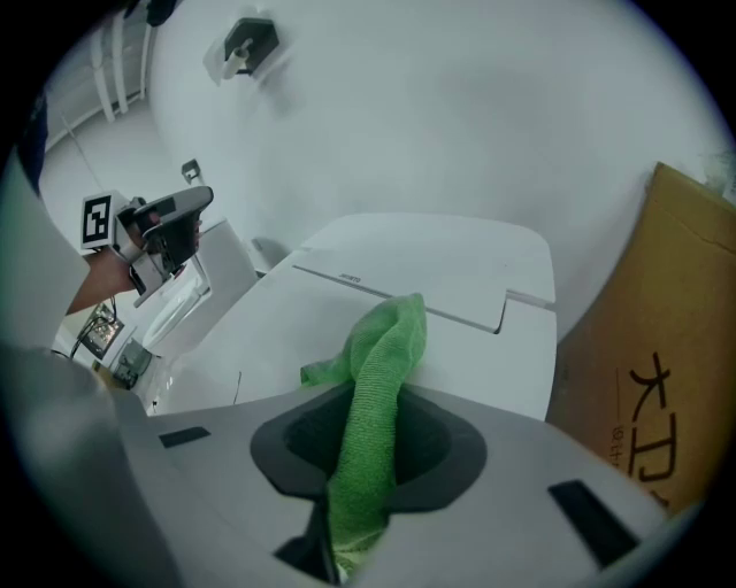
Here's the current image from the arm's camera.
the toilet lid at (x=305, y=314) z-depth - 19 cm
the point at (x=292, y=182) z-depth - 52 cm
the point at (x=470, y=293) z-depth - 15 cm
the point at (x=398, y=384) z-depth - 10 cm
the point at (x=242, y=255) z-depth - 68 cm
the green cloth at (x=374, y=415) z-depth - 8 cm
